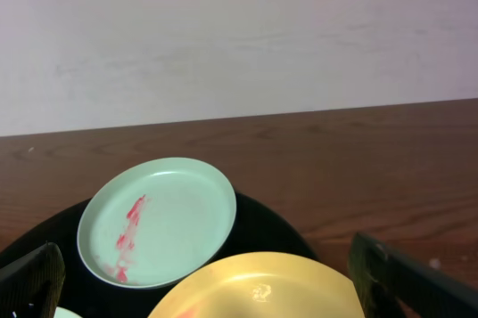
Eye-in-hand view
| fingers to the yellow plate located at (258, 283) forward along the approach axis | 111 mm |
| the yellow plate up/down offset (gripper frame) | Down by 134 mm |
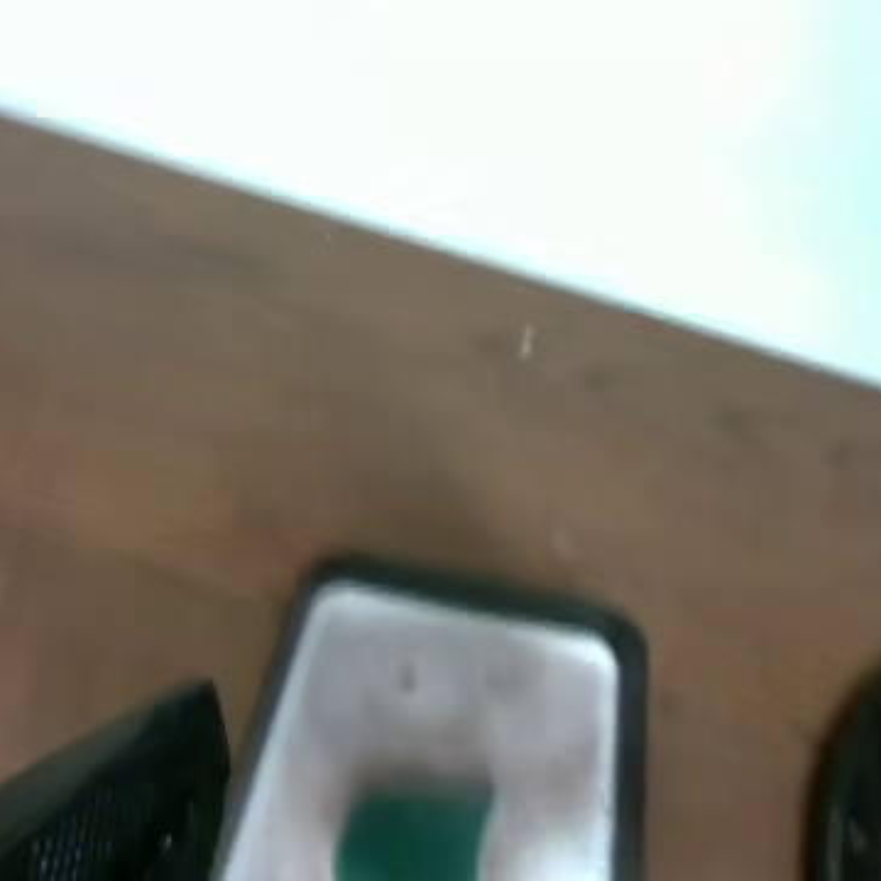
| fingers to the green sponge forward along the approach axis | 169 mm |
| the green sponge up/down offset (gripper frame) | Down by 237 mm |
